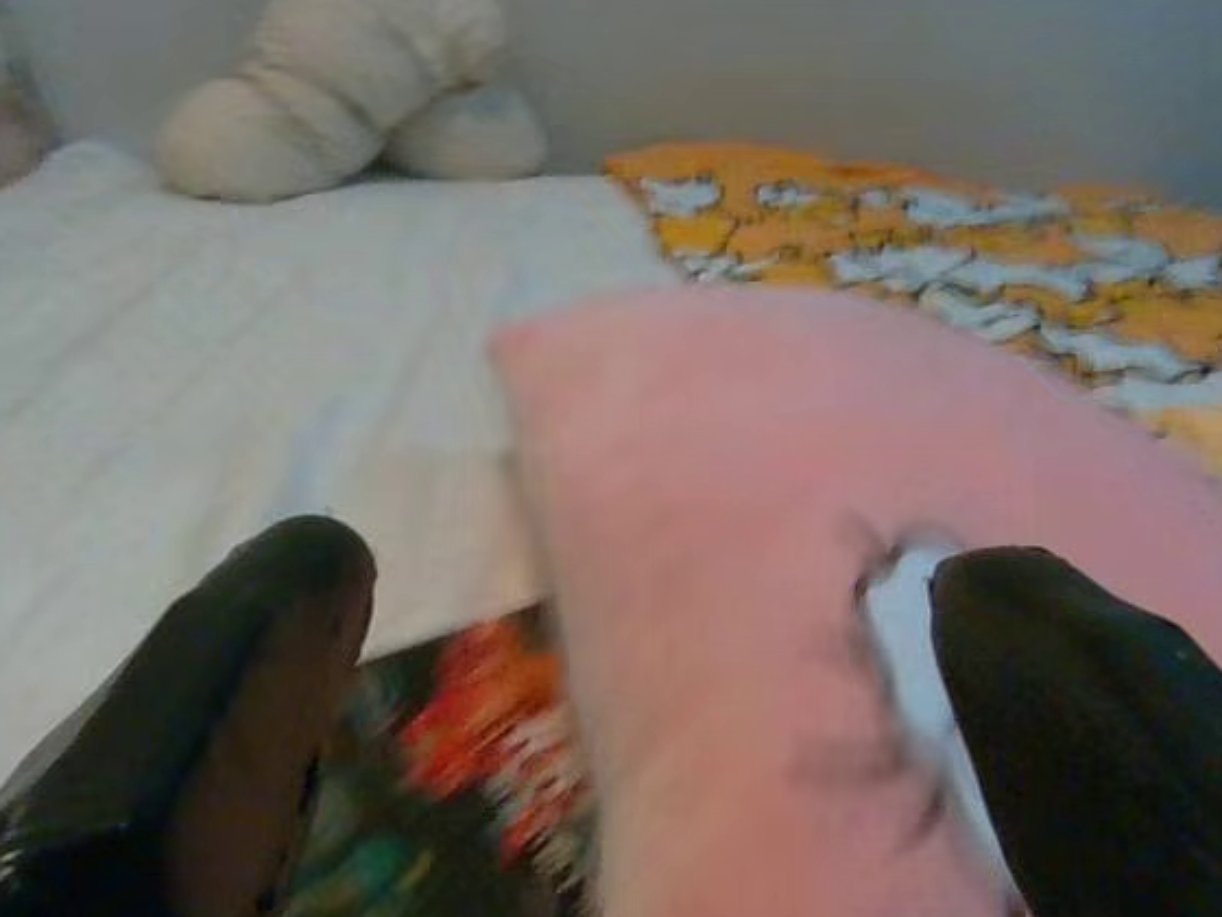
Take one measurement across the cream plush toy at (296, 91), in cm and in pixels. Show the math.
Physical span ≈ 37.6 cm
Opposite edges: (179, 103), (496, 72)
Span in pixels = sqrt((496 - 179)^2 + (103 - 72)^2) = 319 px
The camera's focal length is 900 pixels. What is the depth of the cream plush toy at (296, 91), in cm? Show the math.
Distance from the camera = focal length * physical span / span in pixels = 900 * 37.6 / 319 = 106.1 cm
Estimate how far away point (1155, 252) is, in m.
0.968
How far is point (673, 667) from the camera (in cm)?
22.1
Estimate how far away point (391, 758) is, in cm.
31.2
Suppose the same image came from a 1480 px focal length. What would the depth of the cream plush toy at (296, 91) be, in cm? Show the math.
Distance from the camera = focal length * physical span / span in pixels = 1480 * 37.6 / 319 = 174.4 cm
